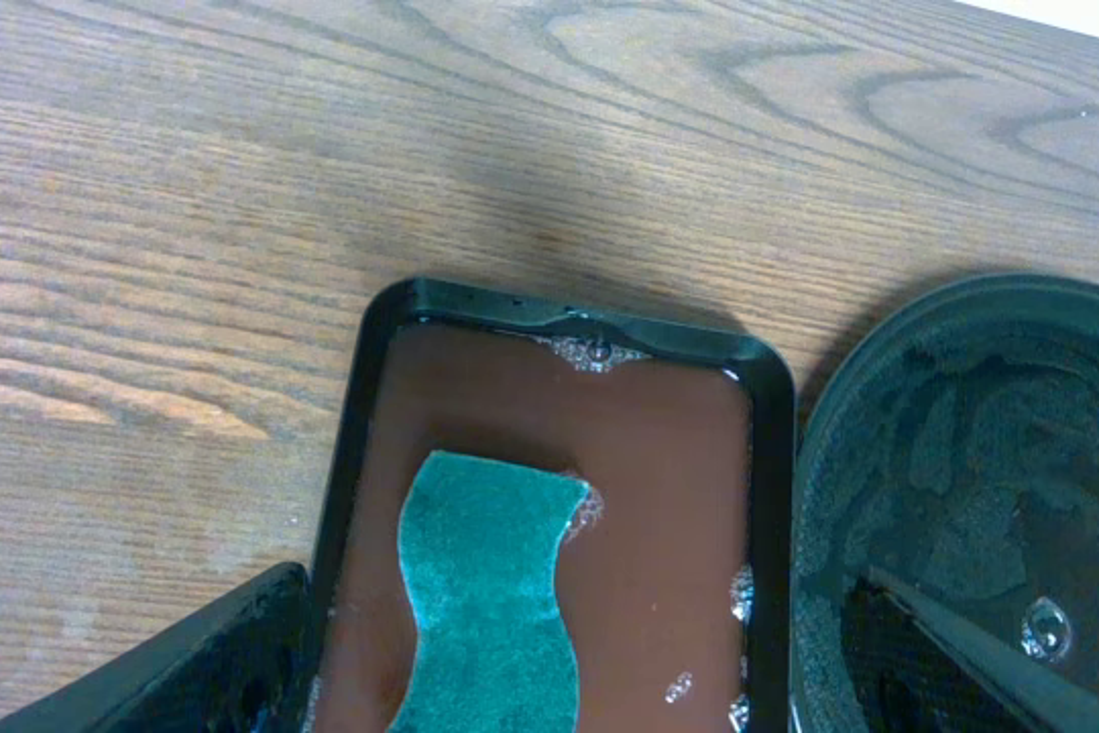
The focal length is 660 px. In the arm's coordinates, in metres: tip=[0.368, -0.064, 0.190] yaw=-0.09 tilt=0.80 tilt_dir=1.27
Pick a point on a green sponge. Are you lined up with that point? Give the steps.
Green sponge: at (487, 508)
Where the gripper would land, going straight down: (479, 593)
Error right in the image ~ 0.001 m
Error up in the image ~ 0.032 m
Image right, in the arm's axes = (cos(yaw), sin(yaw)) = (cos(-0.09), sin(-0.09)) = (0.996, -0.090)
Image up, in the arm's axes = (-sin(yaw), cos(yaw)) = (0.090, 0.996)
Move = error right * image right + error up * image up = 0.001 * (0.996, -0.090) + 0.032 * (0.090, 0.996) = (0.004, 0.032) m
Goal = tip + move = (0.368, -0.064) + (0.004, 0.032) = (0.372, -0.032) m
Distance to move = sqrt(0.004**2 + 0.032**2) = 0.032 m
Lined up (within 0.02 m)? 0.032 >= 0.02, so no
